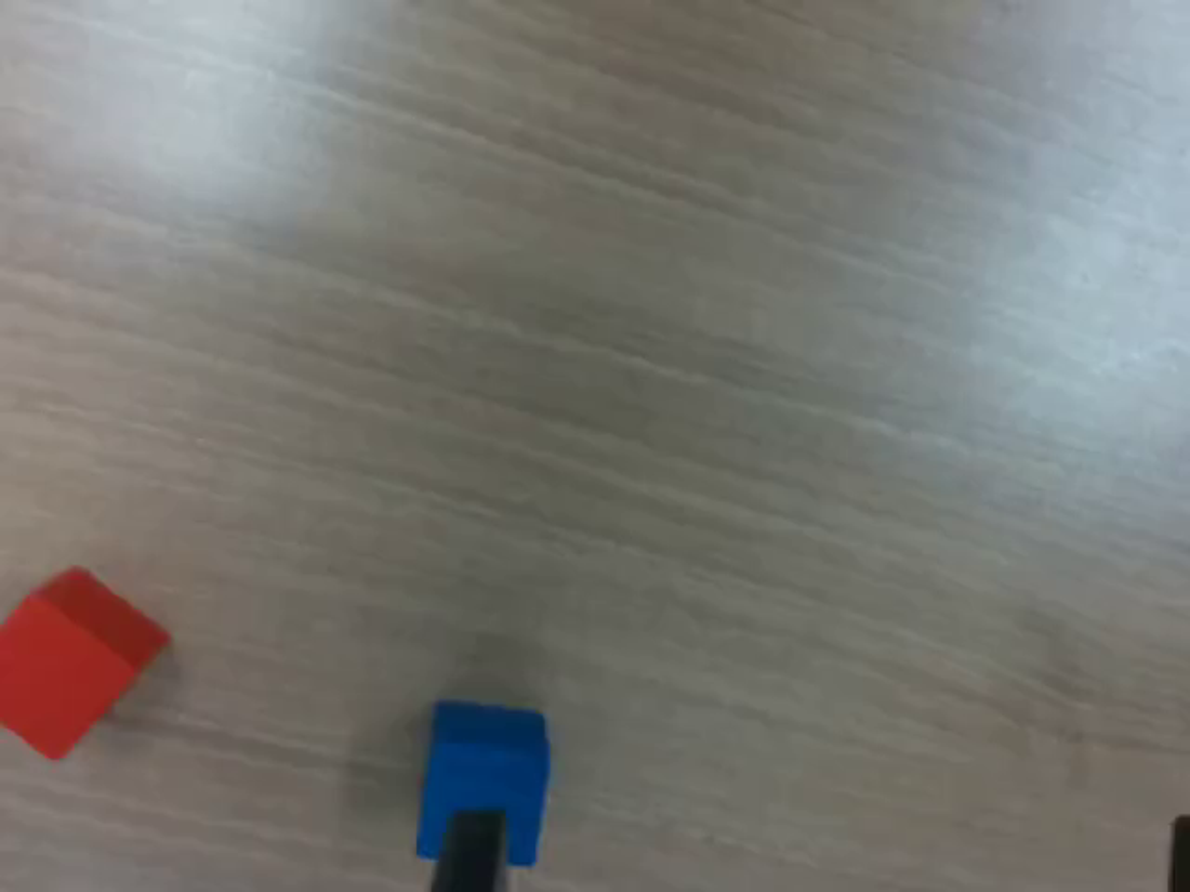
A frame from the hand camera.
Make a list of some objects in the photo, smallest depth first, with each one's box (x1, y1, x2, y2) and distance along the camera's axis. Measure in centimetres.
- red cube: [0, 569, 169, 758]; 22.4 cm
- blue cube: [416, 701, 550, 866]; 23.6 cm

